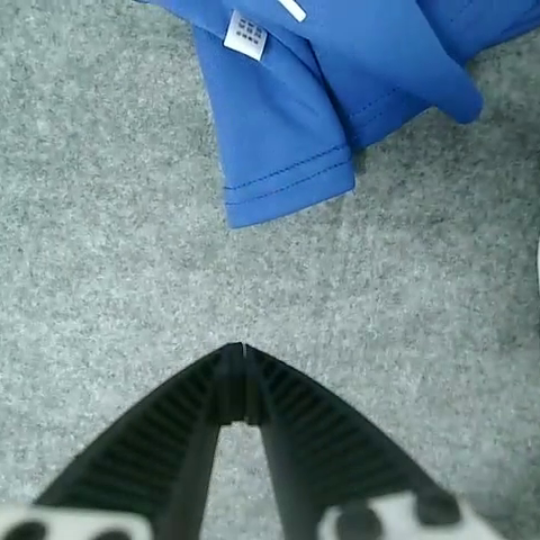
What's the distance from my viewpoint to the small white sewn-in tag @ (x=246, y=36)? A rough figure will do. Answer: Roughly 17 centimetres
